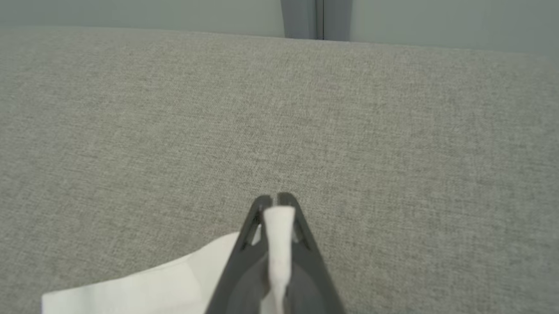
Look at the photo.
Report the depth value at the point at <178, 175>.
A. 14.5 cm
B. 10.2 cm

A. 14.5 cm

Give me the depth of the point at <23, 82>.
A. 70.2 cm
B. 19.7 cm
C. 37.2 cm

B. 19.7 cm

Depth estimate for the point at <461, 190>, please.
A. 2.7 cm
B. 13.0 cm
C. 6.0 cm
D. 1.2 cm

B. 13.0 cm

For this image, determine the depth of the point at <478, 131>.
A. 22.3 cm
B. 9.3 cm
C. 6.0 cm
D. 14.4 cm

D. 14.4 cm

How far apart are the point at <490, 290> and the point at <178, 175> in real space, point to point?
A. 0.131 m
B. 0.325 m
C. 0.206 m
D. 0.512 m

A. 0.131 m

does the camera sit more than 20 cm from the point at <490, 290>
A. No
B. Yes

A. No

